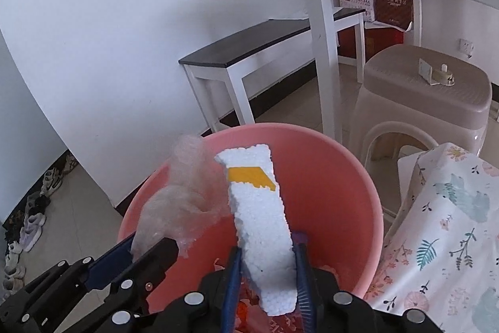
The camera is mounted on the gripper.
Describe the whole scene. A dark gripper holds a chunk of white foam over a pink tub that has a few things in it, with some crumpled clear plastic at its left rim. Behind the tub are a dark-topped bench with white legs and a beige stool with small items on it. Shoes are lined up on the floor at the left, and a white cloth with a leaf and flower print is at the right.
Looking at the white foam strip at x=262, y=229, how wide is it? 26 millimetres.
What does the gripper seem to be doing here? It seems to be putting a piece of white foam into a pink tub or taking it out.
Checking: how far is the pink basin at x=346, y=205 from my camera right now? 202 millimetres.
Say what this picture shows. A gripper holds a piece of white foam with a yellow patch over a round pink tub in a room with white furniture and a stool.
